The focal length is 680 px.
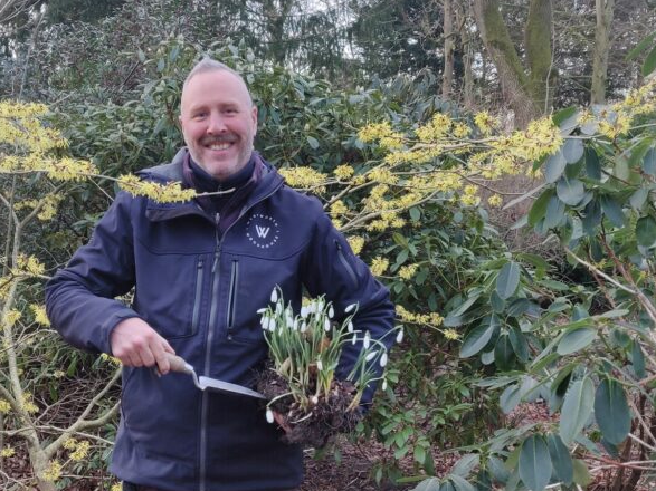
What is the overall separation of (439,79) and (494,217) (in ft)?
23.3

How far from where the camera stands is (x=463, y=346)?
2.31 m

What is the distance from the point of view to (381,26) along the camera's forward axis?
489 inches

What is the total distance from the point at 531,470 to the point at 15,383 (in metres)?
2.27

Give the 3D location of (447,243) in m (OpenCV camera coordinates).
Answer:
(0.55, -0.01, 3.22)

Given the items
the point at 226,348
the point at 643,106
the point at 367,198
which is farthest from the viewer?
the point at 367,198

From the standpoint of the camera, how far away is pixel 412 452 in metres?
2.91

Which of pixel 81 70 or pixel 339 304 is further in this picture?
pixel 81 70

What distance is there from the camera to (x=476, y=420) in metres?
3.16

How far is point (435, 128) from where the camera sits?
236cm

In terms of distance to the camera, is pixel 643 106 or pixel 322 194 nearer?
pixel 643 106

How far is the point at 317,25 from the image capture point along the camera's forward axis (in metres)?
12.2

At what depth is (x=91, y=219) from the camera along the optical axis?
337 centimetres

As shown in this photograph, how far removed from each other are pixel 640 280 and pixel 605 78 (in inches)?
346

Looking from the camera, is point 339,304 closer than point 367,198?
Yes

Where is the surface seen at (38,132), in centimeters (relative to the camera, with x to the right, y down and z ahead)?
(-105, -41, 237)

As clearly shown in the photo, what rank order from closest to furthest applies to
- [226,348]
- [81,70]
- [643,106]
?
[226,348]
[643,106]
[81,70]

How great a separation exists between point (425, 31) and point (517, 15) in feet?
6.37

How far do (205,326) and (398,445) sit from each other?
1.55 metres

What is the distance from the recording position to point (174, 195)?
1.56m

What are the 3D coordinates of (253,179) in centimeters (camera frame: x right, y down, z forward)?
(-18, -16, 164)

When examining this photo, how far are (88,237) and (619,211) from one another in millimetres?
2763

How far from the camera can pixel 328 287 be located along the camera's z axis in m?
1.72
